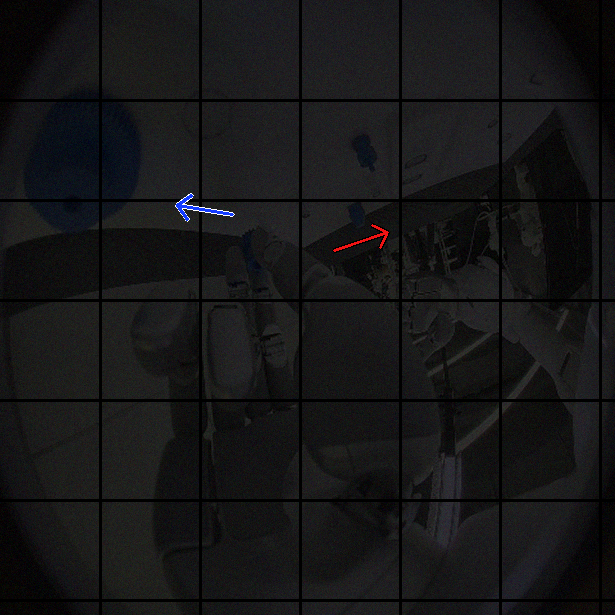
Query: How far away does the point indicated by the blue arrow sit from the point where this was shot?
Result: 9.4 centimeters
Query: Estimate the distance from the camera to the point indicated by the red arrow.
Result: 42.6 centimeters
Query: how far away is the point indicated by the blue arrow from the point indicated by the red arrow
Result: 47.6 centimeters
